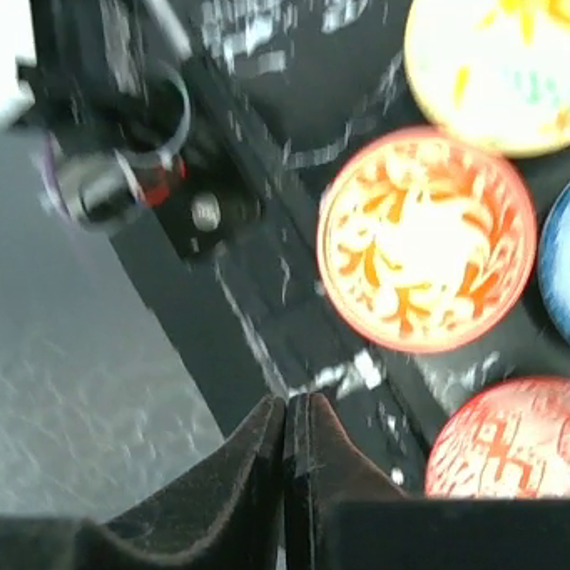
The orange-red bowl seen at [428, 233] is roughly 0.116 metres across.
